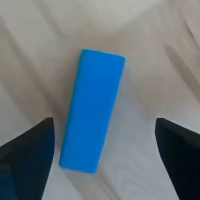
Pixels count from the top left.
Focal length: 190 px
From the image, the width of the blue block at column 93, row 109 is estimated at 2 cm.
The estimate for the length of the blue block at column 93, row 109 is 7 cm.
